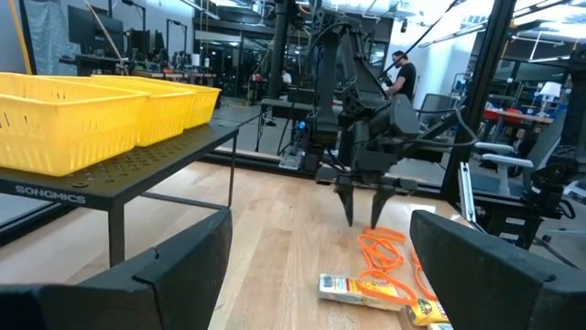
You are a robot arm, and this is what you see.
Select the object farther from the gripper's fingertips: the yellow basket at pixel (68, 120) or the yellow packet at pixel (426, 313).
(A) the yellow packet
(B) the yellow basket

A

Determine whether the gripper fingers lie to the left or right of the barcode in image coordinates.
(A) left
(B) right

A

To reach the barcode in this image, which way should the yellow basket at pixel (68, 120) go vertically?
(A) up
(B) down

B

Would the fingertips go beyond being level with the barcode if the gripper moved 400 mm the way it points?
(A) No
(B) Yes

B

